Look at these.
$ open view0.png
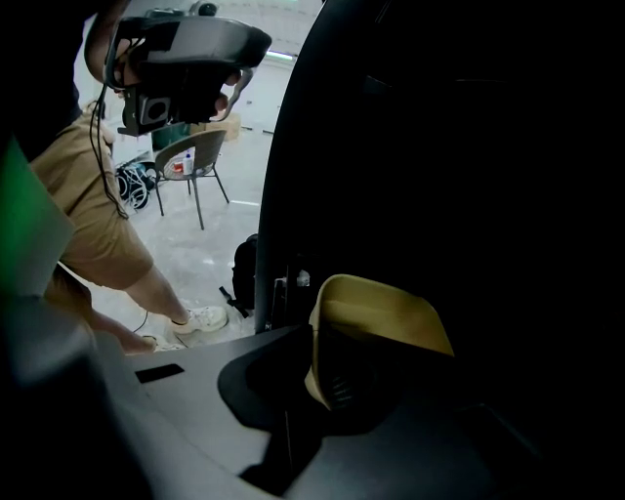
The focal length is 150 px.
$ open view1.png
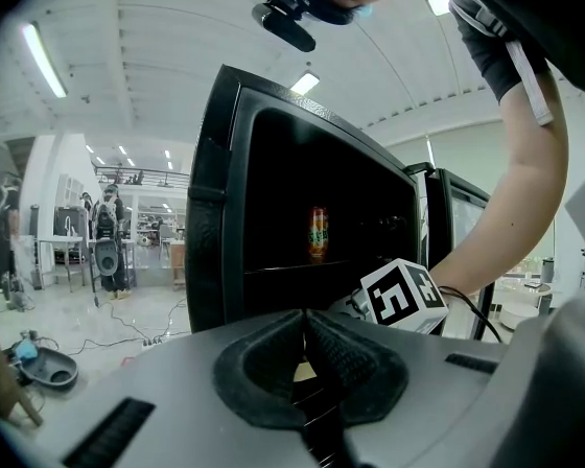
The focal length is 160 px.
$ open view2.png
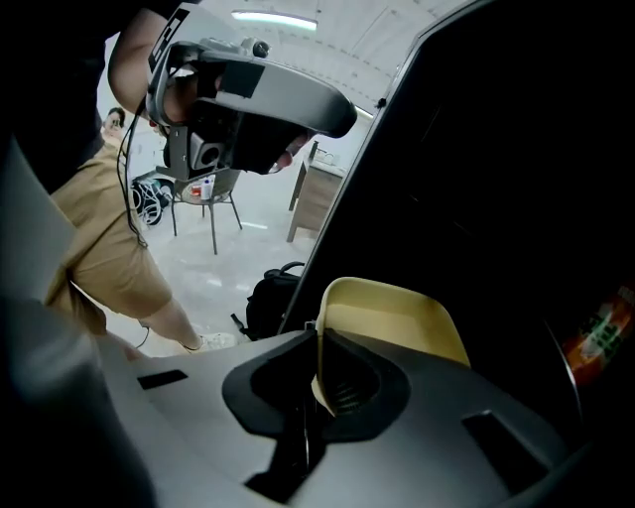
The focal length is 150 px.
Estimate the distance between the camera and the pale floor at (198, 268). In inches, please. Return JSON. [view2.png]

{"estimate_in": 39.1}

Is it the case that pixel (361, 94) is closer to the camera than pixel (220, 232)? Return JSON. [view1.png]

{"estimate": false}

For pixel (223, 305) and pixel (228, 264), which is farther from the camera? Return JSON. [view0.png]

{"estimate": "pixel (228, 264)"}

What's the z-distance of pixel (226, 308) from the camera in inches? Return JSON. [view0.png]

{"estimate_in": 29.0}

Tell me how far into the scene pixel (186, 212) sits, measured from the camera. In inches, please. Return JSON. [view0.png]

{"estimate_in": 45.1}

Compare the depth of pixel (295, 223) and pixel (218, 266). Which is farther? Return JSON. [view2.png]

{"estimate": "pixel (295, 223)"}

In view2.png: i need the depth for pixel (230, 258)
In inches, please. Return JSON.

{"estimate_in": 46.1}

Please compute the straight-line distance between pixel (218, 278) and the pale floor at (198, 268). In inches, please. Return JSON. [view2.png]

{"estimate_in": 8.0}

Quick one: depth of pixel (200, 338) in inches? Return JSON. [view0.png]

{"estimate_in": 22.7}

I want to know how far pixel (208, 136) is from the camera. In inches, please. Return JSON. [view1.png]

{"estimate_in": 3.5}

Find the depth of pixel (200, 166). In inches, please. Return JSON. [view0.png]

{"estimate_in": 34.6}

